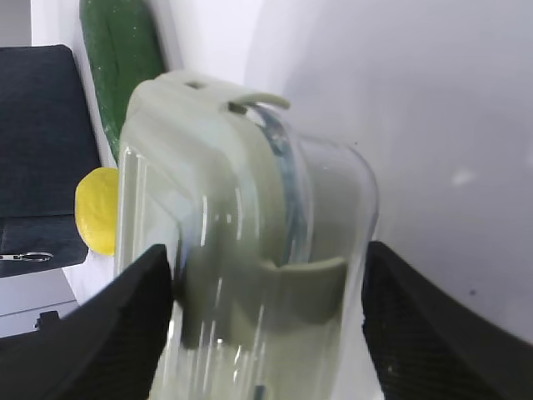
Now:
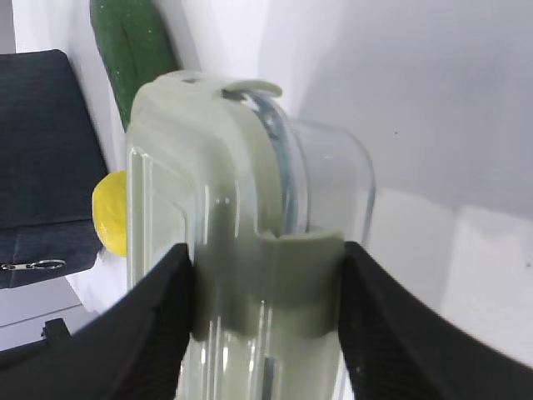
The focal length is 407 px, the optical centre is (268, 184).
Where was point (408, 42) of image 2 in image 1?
[368, 47]
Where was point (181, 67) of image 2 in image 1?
[167, 67]
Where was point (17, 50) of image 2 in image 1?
[31, 44]
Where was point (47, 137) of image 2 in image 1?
[42, 131]
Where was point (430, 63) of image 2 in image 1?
[388, 69]
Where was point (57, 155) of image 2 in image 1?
[50, 148]
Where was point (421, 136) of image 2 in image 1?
[377, 145]
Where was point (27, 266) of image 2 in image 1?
[14, 257]
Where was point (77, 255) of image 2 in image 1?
[65, 249]
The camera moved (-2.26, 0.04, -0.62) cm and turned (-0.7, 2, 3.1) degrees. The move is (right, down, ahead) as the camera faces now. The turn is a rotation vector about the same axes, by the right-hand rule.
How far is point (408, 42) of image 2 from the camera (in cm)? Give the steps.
Same point in image 1: (368, 47)
Lens distortion: small
Corrected for the turn = (368, 47) rotated by (0.7, -2, -3.1) degrees = (346, 38)
Disparity in x = 346 - 408 = -62 px
Pixels from centre = 346 - 268 = 78 px
Depth = (focal length * move right - pixels from centre * move ahead) / disparity = (407 * (-2.26) - 78 * (-0.62)) / (-62) = (-919.82 - (-48.36)) / (-62) = -871.46 / (-62) = 14.1 cm
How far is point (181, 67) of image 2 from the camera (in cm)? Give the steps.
Same point in image 1: (167, 67)
Lens distortion: small
Corrected for the turn = (167, 67) rotated by (0.7, -2, -3.1) degrees = (145, 67)
Disparity in x = 145 - 181 = -36 px
Pixels from centre = 145 - 268 = -123 px
Depth = (focal length * move right - pixels from centre * move ahead) / disparity = (407 * (-2.26) - (-123) * (-0.62)) / (-36) = (-919.82 - 76.26) / (-36) = -996.08 / (-36) = 27.7 cm
